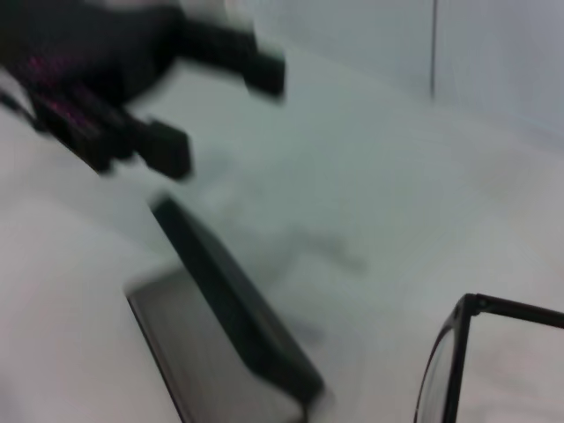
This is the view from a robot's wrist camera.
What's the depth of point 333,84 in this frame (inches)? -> 24.4 inches
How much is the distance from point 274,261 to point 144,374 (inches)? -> 5.0 inches
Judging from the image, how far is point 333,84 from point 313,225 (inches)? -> 9.4 inches
